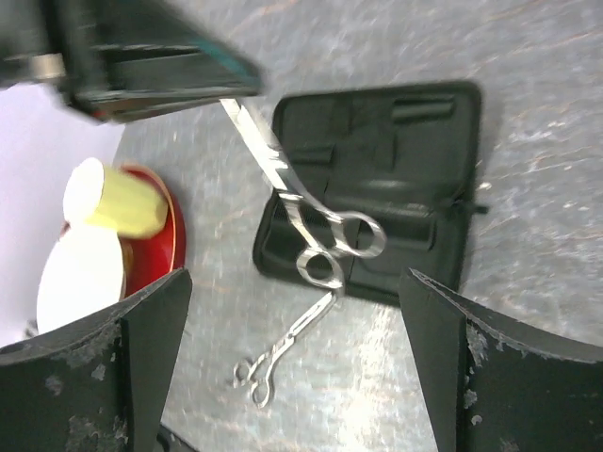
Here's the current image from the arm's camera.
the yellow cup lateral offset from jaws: 228 millimetres left
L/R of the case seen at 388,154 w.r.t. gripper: right
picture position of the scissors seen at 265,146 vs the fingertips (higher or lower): higher
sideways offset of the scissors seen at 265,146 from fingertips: 16 millimetres left
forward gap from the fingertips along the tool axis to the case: 206 millimetres
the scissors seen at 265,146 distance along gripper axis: 83 millimetres
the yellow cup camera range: 437 millimetres
